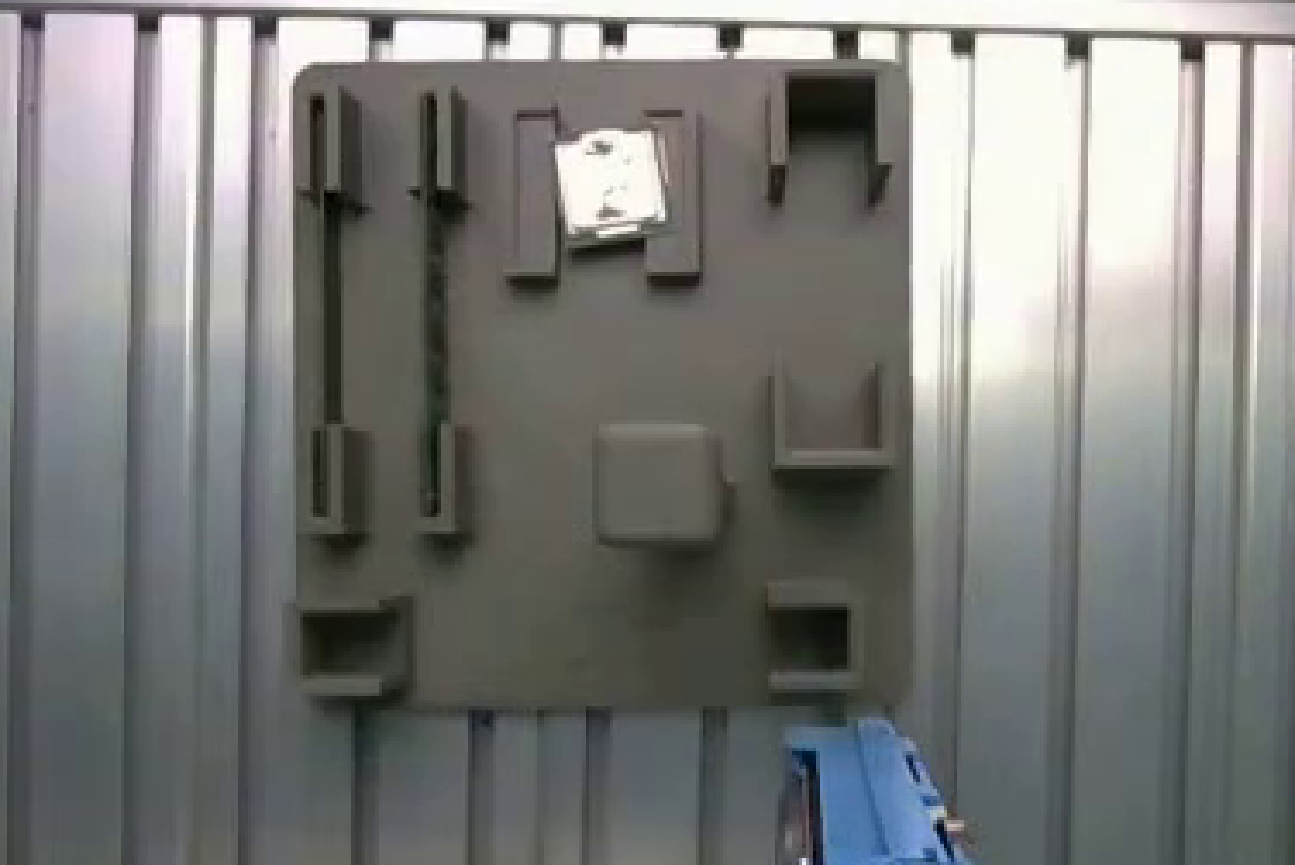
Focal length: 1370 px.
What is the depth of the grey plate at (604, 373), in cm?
45.7
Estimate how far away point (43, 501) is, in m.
0.46
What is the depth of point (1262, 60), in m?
0.46
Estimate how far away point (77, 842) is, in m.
0.46
